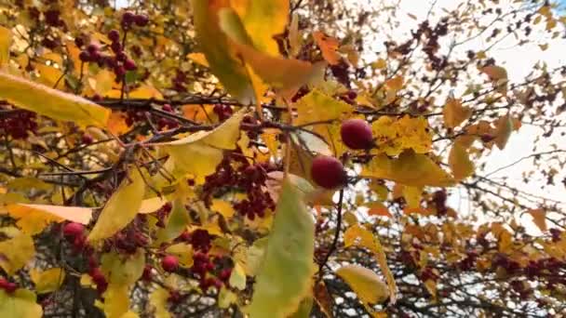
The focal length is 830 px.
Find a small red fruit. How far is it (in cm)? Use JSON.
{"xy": [357, 134], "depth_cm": 32.9}
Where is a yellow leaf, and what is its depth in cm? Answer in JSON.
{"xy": [408, 170], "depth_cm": 35.8}
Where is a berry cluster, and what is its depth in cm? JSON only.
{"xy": [242, 182], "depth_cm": 51.9}
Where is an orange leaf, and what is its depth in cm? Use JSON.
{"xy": [328, 46], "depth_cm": 56.9}
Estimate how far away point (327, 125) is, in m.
0.361
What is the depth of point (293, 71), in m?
0.266
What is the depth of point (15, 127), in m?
0.698
